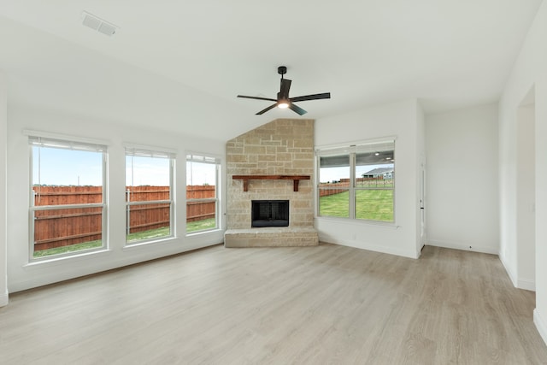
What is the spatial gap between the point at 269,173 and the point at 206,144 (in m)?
1.61

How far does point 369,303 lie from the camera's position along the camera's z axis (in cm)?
271

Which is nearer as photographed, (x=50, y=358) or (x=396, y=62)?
(x=50, y=358)

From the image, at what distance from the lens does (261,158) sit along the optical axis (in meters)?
5.68

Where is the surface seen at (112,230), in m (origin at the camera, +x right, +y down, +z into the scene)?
(-2.65, 0.79, 3.86)

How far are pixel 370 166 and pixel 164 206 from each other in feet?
14.3

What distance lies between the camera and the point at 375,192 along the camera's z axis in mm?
5098

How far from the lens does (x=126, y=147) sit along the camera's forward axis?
159 inches

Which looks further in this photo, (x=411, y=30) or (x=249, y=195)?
(x=249, y=195)

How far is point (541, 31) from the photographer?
211cm

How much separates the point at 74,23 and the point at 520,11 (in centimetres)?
419

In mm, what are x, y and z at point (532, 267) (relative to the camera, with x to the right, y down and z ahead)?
(3358, 1096, 3041)

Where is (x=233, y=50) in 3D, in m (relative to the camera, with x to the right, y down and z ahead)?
(-0.47, -1.55, 2.75)

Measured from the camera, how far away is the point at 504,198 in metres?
4.00

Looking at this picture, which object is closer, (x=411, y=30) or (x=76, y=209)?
(x=411, y=30)

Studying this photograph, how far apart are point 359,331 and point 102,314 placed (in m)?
2.62

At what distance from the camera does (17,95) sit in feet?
9.41

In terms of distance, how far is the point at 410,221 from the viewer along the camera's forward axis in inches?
173

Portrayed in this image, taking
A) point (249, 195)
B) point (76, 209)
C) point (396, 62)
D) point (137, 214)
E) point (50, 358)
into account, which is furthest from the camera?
point (249, 195)

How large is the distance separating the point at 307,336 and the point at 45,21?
149 inches

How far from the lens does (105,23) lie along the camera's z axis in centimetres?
223

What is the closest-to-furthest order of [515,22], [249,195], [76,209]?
[515,22] → [76,209] → [249,195]

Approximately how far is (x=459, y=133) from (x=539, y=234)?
134 inches
